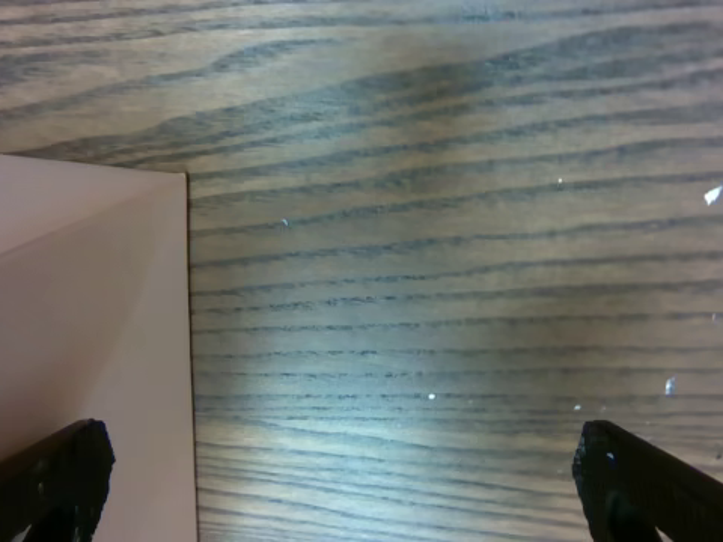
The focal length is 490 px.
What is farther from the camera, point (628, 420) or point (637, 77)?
point (628, 420)

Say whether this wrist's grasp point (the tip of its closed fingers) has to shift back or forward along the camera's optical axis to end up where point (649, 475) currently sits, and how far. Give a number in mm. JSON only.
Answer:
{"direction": "back", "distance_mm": 20}

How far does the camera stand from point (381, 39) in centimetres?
12.2

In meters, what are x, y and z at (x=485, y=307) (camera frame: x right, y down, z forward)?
(0.036, 0.011, 0.146)

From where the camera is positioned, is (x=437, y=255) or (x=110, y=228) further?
(x=437, y=255)

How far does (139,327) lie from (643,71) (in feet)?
0.460

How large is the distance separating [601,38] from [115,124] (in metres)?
0.129

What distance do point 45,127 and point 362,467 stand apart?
0.149 meters

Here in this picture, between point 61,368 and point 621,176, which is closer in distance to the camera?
point 61,368

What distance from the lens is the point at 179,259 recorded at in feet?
0.472

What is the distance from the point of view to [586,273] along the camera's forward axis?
0.459ft

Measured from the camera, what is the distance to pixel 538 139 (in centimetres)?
12.8

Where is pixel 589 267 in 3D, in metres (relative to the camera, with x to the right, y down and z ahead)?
(0.063, -0.001, 0.139)

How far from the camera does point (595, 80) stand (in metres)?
0.122

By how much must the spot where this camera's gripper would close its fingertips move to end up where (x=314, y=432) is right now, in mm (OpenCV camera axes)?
(-11, 22, 74)

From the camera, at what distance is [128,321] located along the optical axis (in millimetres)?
118

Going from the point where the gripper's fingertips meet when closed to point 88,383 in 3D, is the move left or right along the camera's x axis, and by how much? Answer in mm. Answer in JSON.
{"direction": "left", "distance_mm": 53}

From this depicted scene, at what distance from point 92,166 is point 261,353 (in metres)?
0.075

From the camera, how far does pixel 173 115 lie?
133 millimetres

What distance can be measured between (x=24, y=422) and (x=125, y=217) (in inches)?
2.01

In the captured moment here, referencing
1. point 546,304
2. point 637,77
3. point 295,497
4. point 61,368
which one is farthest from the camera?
point 295,497

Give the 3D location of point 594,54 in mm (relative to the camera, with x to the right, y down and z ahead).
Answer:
(56, -52, 120)

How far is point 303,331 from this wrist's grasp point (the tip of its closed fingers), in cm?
6.3

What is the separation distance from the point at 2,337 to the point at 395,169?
0.097 m

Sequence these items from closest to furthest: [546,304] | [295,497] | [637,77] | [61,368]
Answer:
[61,368] < [637,77] < [546,304] < [295,497]

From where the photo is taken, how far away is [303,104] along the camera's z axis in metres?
0.129

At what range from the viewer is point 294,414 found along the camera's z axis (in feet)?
0.547
